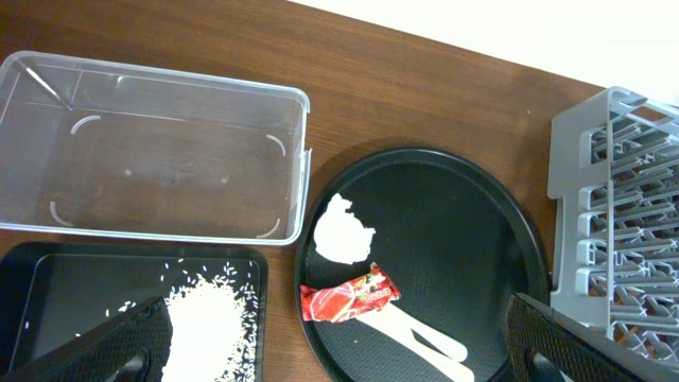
If I'm looking into the lens and want the tissue moved next to the rice, do I move it to my left or right? Format: JSON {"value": "right"}
If a cloth is pulled across the picture starting from the left edge, which gets covered first: the rice or the tissue? Format: JSON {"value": "the rice"}
If a grasp were aimed at the exact centre of this view, on which side of the gripper would the round black tray at 456,213 be, right or left? Format: JSON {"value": "right"}
